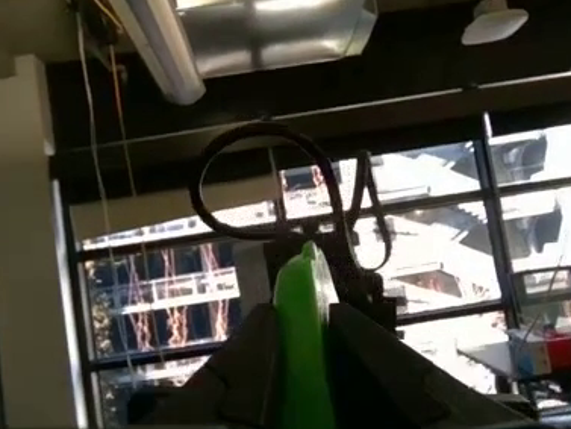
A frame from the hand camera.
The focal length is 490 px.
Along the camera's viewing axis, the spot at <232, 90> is 3.6 metres out.
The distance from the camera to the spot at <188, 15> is 2.8 metres.
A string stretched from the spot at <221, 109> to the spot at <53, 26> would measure 1.3 metres.
